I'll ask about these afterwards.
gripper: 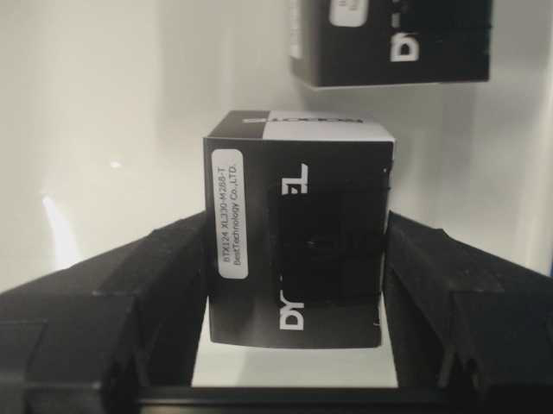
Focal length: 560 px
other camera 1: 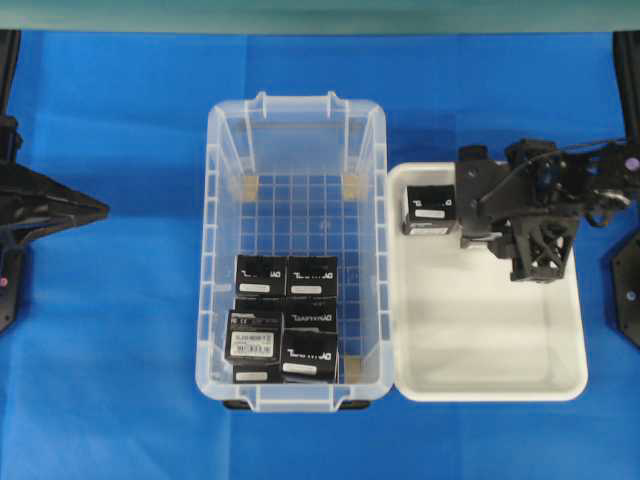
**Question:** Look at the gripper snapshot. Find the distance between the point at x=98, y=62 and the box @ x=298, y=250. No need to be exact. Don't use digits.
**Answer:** Ten centimetres.

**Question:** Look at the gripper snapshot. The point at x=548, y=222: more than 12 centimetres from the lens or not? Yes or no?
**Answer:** Yes.

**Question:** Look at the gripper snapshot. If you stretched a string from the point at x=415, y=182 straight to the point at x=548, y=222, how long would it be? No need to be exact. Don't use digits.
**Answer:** Five centimetres.

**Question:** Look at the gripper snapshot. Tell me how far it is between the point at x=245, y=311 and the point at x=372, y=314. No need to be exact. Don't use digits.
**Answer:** Three centimetres.

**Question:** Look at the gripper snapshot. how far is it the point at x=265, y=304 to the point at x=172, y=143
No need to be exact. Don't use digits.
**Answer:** Seven centimetres.

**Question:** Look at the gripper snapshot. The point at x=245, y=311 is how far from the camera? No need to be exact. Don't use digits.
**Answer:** Fifteen centimetres.

